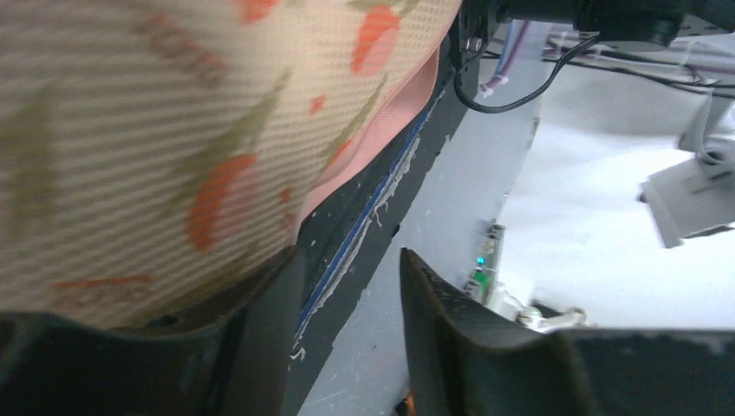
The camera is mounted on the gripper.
[request] Pixel (167, 146) closer than 10 cm to the lens? Return a boolean.
[reply] true
[request] Estimate depth: pixel (276, 347).
[reply] Looks like 10.7 cm.
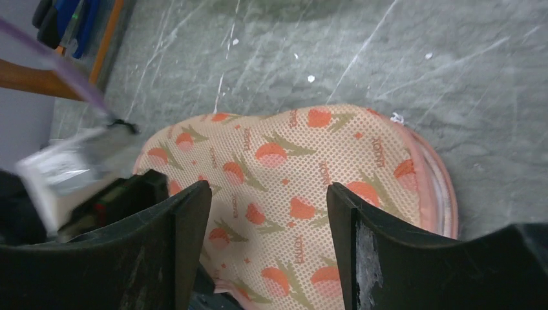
[request] Pixel (490, 119) closer than 30 cm to the lens? Return a boolean.
[reply] true
[request] Estimate depth: pixel (86, 117).
[reply] Looks like 51.8 cm.
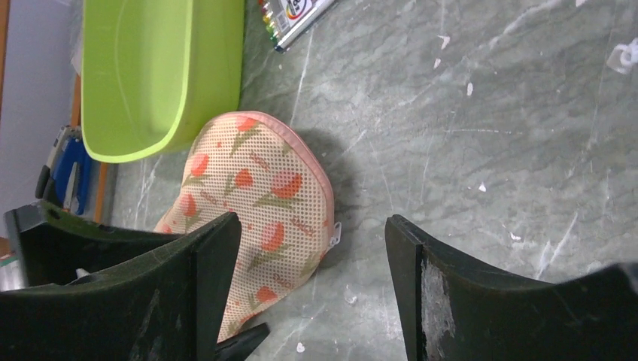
[request] Pixel (451, 83) closer than 44 cm to the lens? Return a boolean.
[reply] true
[request] Estimate depth: pixel (593, 250).
[reply] Looks like 17.9 cm.
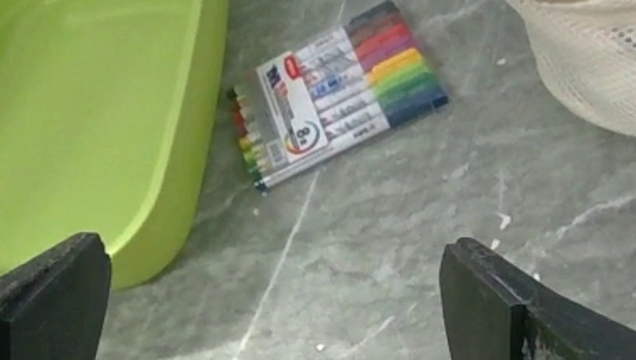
[request] Pixel (180, 295) closer than 21 cm to the lens? Return a boolean.
[reply] false
[request] Estimate depth: pixel (31, 162).
[reply] Looks like 59.3 cm.
